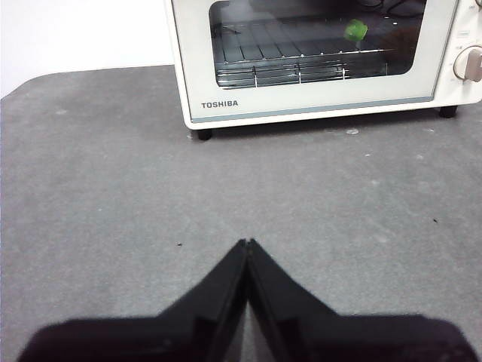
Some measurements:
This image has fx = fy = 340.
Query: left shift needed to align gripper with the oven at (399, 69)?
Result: nope
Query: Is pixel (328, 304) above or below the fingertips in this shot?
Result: below
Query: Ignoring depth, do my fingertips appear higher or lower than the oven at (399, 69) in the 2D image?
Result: lower
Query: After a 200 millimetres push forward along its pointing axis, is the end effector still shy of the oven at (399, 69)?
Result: yep
